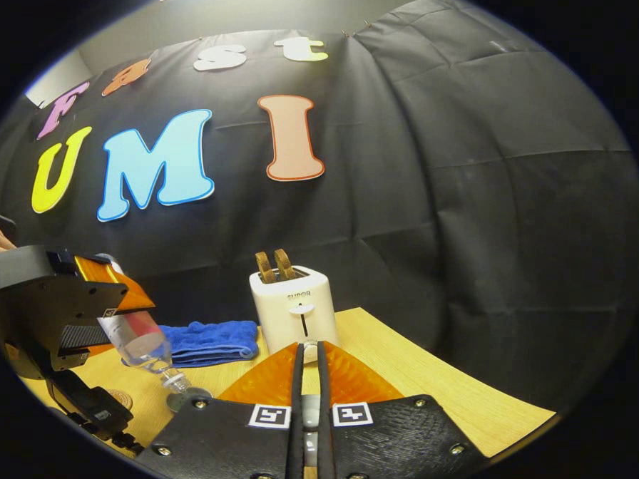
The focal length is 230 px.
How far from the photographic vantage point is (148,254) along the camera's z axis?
44.0cm

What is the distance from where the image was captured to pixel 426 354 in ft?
0.932

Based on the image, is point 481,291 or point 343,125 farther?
point 343,125

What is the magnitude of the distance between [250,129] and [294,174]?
7.69 inches

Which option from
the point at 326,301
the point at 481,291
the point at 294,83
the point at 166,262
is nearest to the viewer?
the point at 326,301

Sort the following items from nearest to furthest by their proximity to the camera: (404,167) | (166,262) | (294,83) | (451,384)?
1. (451,384)
2. (166,262)
3. (404,167)
4. (294,83)

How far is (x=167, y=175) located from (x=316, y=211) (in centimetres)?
40.5

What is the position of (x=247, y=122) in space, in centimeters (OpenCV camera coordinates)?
(-19.4, -37.0, 53.4)

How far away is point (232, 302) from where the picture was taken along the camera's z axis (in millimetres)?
509

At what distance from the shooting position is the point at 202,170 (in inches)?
19.22

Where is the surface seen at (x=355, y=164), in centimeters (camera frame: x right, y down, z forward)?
(10.5, -24.4, 61.5)

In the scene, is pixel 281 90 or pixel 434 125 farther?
pixel 281 90

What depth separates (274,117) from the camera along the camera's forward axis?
1.831 feet

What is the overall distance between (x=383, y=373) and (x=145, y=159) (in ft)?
2.424

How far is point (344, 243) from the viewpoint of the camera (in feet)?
1.971

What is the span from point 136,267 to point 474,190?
82.4cm

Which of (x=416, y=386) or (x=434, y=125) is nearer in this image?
(x=416, y=386)

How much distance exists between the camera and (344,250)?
600 millimetres

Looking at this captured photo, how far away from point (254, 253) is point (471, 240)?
50.3cm

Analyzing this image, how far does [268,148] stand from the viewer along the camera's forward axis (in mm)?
551

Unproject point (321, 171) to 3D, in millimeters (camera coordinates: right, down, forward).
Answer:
(6, -212, 598)

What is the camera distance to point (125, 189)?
418 millimetres

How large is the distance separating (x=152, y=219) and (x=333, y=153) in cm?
52.4
